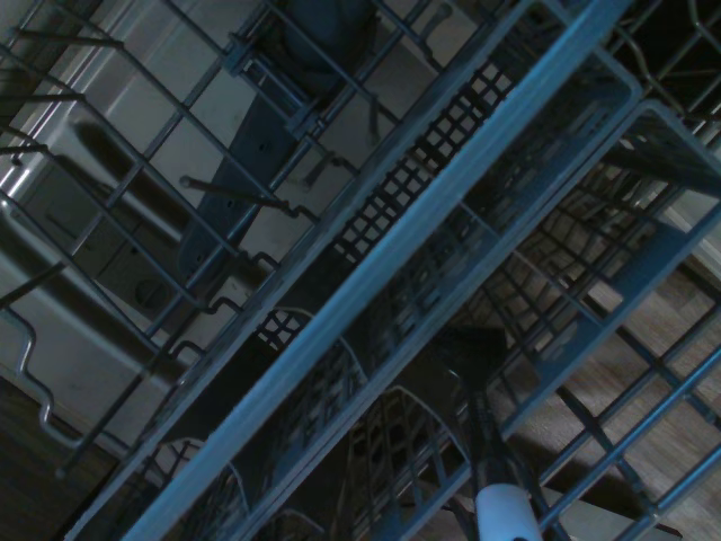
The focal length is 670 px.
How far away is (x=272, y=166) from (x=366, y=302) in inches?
10.56

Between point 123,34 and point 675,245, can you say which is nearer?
point 675,245

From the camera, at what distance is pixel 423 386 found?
25.6cm

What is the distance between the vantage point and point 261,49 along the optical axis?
34.1 cm

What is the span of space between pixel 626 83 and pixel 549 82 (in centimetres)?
10.0

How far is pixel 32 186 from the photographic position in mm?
736

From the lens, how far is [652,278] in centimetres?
21.8

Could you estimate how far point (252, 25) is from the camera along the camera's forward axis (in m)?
0.339

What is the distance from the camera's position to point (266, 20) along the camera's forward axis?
34.0 cm

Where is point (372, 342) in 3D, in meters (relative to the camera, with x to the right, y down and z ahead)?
(0.001, 0.025, 0.251)

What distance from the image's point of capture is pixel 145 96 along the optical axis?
0.734m

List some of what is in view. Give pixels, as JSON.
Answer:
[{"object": "long basket", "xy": [451, 225]}, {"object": "pale handle", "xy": [500, 514]}]

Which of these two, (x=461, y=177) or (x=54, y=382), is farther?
(x=54, y=382)

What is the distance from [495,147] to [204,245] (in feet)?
0.981

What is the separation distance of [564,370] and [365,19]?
19.7 cm

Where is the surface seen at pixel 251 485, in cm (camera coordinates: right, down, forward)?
(-4.5, 8.0, 25.7)

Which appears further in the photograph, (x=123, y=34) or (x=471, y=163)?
(x=123, y=34)

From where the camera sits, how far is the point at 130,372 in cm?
77.0
